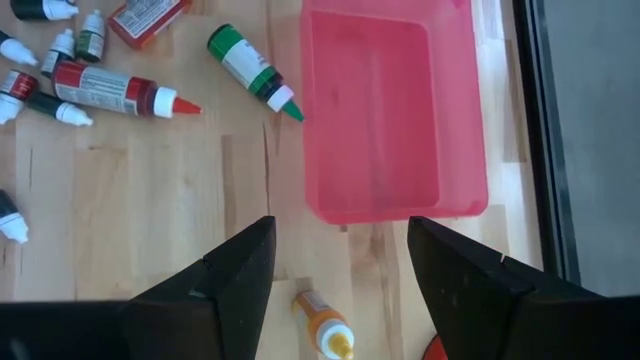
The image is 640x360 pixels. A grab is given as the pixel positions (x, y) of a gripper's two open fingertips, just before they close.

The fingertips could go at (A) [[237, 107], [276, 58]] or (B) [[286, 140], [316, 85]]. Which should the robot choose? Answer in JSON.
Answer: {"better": "A", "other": "off_balance"}

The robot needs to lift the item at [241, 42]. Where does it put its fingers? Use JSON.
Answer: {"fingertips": [[221, 91], [278, 60]]}

